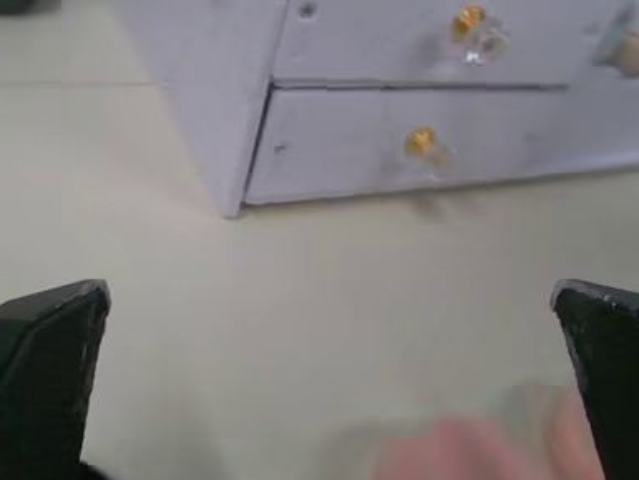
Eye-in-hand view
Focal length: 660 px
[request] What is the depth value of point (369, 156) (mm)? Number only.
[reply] 280
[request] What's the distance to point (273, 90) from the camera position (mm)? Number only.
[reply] 242
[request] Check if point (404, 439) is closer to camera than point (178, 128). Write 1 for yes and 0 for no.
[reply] 1
